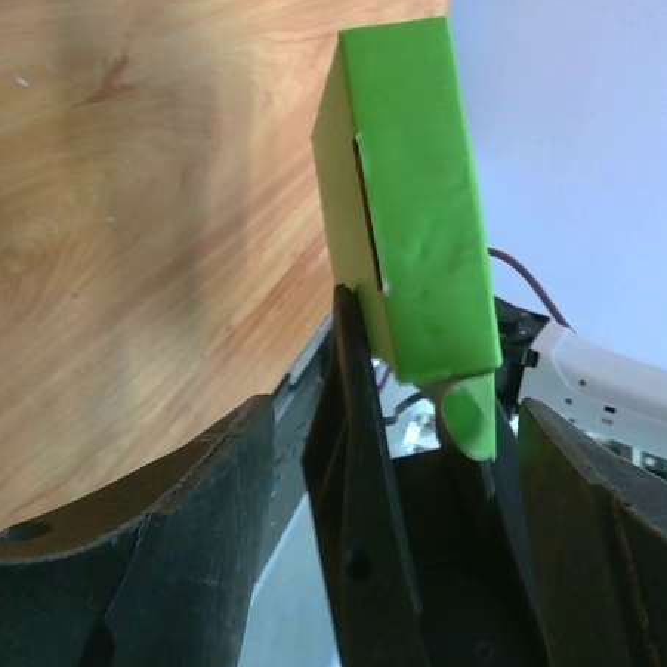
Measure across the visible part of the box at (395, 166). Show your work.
Real span: about 9.1 cm
Edge pixels: (374, 26), (432, 399)
Span in the image = sqrt((432 - 374)^2 + (399 - 26)^2) = 377 px
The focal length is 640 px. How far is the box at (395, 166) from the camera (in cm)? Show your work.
Distance from the camera = focal length * real span / span in the image = 640 * 9.1 / 377 = 15.4 cm
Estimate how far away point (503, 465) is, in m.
0.190
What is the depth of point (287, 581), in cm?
46.4
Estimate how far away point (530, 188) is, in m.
0.769
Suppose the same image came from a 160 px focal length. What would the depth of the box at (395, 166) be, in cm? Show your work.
Distance from the camera = focal length * real span / span in the image = 160 * 9.1 / 377 = 3.9 cm
